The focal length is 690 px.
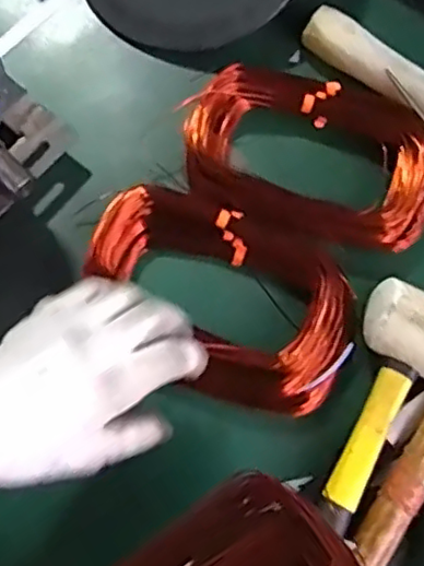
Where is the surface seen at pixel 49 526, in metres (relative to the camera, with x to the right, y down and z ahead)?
(-0.107, 0.157, 0.476)

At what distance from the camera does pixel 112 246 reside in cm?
48.8

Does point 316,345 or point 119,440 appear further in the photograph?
point 316,345

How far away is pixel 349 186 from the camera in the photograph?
53.9cm

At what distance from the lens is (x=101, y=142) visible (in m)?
0.53

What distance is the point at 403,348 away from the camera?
1.502 feet

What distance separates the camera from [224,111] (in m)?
0.52

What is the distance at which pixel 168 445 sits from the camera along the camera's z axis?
1.591 feet

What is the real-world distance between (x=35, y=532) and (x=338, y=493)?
198 mm

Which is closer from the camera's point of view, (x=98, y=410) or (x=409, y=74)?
(x=98, y=410)

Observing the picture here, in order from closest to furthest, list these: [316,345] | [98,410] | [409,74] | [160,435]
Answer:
[98,410], [160,435], [316,345], [409,74]

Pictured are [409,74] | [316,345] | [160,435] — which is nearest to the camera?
[160,435]

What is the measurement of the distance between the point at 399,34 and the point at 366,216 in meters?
0.19

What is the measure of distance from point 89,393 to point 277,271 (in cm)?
20.1

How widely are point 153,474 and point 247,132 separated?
0.26 metres

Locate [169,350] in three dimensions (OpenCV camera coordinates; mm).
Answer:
(-23, 34, 375)

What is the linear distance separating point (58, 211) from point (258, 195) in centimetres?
15.1

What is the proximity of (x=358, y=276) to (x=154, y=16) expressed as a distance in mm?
260

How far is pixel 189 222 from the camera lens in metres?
0.51

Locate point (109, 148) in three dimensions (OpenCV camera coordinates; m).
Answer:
(-0.080, -0.105, 0.528)

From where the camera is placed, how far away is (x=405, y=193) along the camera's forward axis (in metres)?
0.48

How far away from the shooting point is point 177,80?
53.4cm

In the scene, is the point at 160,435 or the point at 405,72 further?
the point at 405,72
